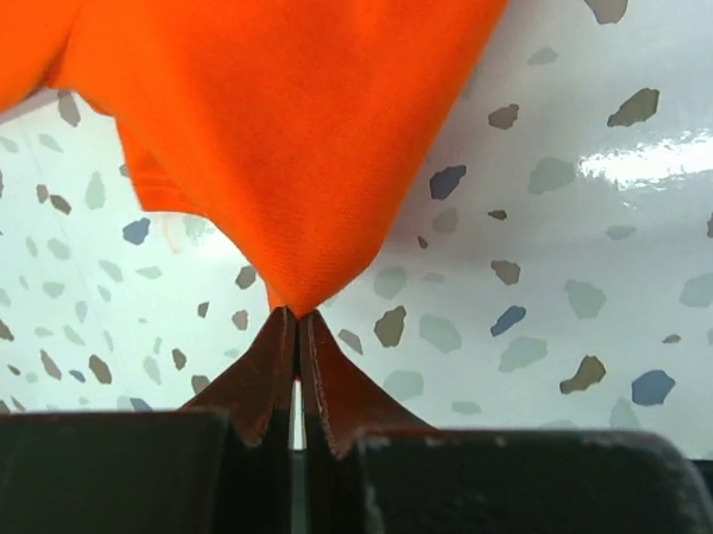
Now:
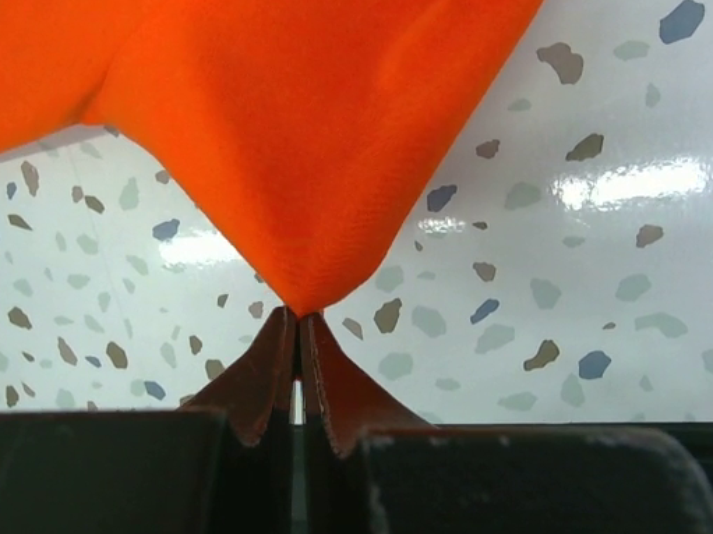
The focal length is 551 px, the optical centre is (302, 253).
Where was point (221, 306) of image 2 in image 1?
[202, 315]
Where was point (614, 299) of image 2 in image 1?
[678, 304]
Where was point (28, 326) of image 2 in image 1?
[10, 338]
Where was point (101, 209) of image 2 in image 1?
[68, 210]
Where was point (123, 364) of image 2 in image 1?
[107, 379]
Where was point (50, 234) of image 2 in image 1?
[21, 239]
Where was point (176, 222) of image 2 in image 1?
[146, 221]
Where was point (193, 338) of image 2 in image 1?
[176, 351]
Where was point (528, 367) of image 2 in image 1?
[565, 389]
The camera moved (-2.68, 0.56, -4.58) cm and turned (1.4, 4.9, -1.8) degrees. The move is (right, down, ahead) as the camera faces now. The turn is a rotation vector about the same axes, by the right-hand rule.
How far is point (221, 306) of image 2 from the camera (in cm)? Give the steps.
Match in image 1: (202, 315)
Lens distortion: small
Corrected for the turn = (202, 315) rotated by (-1.4, -4.9, 1.8) degrees = (150, 326)
Disparity in x = 150 - 221 = -71 px
Pixels from centre = 150 - 302 = -152 px
Depth = (focal length * move right - pixels from centre * move ahead) / disparity = (551 * (-2.68) - (-152) * (-4.58)) / (-71) = (-1476.68 - 696.16) / (-71) = -2172.84 / (-71) = 30.6 cm
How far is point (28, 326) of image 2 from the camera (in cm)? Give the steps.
Match in image 1: (10, 338)
Lens distortion: small
Corrected for the turn = (10, 338) rotated by (-1.4, -4.9, 1.8) degrees = (-58, 346)
Disparity in x = -58 - 28 = -86 px
Pixels from centre = -58 - 302 = -360 px
Depth = (focal length * move right - pixels from centre * move ahead) / disparity = (551 * (-2.68) - (-360) * (-4.58)) / (-86) = (-1476.68 - 1648.8) / (-86) = -3125.48 / (-86) = 36.3 cm
